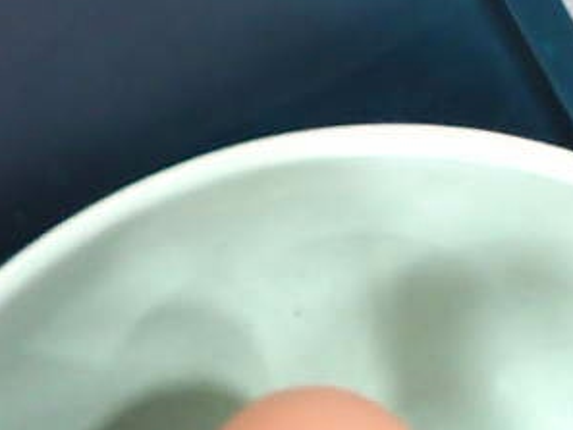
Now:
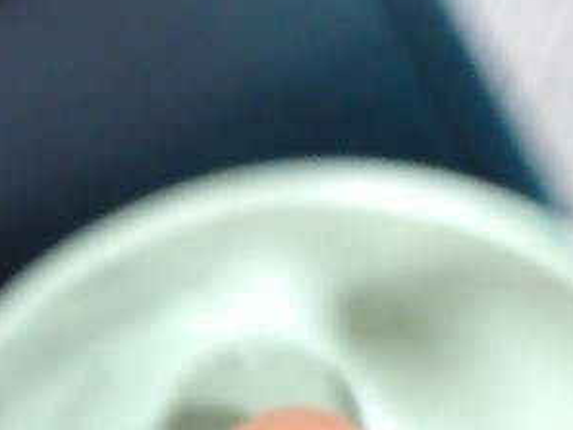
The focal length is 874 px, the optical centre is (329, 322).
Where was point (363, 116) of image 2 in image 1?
[410, 62]
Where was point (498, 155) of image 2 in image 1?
[572, 104]
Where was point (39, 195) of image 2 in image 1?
[29, 162]
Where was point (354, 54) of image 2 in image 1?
out of view
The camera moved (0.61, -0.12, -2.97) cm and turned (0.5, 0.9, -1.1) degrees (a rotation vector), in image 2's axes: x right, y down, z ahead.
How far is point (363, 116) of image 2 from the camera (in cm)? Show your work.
Match in image 1: (410, 62)
Lens distortion: small
With the camera's turn undone = (410, 62) rotated by (-0.5, -0.9, 1.1) degrees = (401, 72)
Disparity in y = 72 - 116 = -44 px
Pixels from centre = 72 - 322 = -250 px
Depth = (focal length * move down - pixels from centre * move ahead) / disparity = (874 * (-0.12) - (-250) * (-2.97)) / (-44) = (-104.88 - 742.5) / (-44) = -847.38 / (-44) = 19.3 cm
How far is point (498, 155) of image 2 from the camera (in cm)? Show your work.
Match in image 1: (572, 104)
Lens distortion: small
With the camera's turn undone = (572, 104) rotated by (-0.5, -0.9, 1.1) degrees = (561, 118)
Disparity in x = 561 - 498 = 63 px
Pixels from centre = 561 - 329 = 232 px
Depth = (focal length * move right - pixels from centre * move ahead) / disparity = (874 * 0.61 - 232 * (-2.97)) / 63 = (533.14 - (-689.04)) / 63 = 1222.18 / 63 = 19.4 cm
